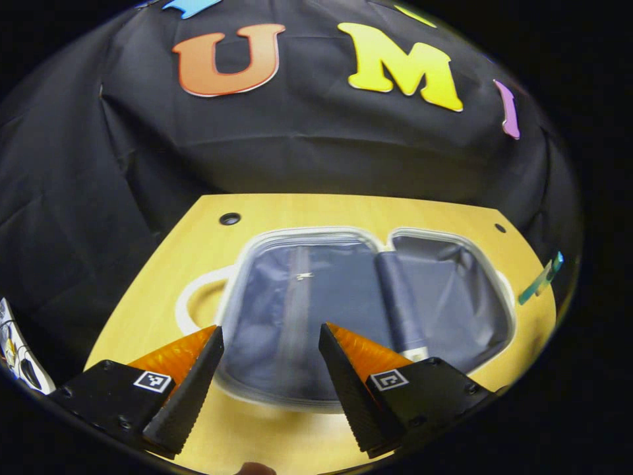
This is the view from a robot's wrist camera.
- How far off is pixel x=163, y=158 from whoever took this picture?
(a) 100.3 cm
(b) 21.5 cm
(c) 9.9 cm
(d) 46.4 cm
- d
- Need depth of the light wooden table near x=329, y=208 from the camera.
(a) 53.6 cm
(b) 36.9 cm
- a
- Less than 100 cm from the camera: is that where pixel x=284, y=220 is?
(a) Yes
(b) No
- a
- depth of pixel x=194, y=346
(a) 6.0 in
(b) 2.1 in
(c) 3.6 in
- c
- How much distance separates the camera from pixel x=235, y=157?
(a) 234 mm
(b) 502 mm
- b
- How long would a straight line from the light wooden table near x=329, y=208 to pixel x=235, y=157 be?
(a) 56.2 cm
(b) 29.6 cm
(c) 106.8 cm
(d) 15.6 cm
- b
